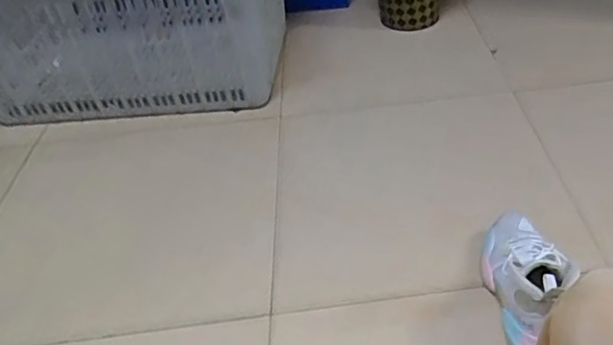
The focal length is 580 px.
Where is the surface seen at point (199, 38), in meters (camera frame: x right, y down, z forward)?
(-0.256, -0.329, 1.456)

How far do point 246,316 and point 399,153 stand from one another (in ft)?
2.084

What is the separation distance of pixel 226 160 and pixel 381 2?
80.6cm

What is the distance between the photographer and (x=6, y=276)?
1.087 m

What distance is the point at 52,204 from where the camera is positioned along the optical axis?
1.225 meters

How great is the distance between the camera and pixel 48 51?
152.9cm

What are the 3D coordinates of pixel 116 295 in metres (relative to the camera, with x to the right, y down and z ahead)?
(-0.336, 0.220, 1.113)

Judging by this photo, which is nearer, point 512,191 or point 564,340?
point 564,340

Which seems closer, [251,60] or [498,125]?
[498,125]

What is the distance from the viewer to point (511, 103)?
4.607 feet

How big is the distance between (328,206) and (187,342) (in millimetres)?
396

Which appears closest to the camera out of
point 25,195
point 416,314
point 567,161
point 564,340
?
point 564,340

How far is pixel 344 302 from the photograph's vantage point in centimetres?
103.4

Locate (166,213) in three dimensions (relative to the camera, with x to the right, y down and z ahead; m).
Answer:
(-0.291, 0.086, 1.294)

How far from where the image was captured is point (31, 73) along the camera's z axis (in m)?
1.586

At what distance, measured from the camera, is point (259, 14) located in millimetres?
1543

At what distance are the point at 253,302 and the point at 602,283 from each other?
0.731m

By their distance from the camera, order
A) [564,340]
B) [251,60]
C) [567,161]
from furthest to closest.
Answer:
[251,60], [567,161], [564,340]

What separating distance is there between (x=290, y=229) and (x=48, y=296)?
44.3 cm

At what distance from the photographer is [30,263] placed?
109.3 cm

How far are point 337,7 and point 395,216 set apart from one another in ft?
3.423

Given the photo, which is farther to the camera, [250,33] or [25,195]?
[250,33]

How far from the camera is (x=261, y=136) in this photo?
58.07 inches
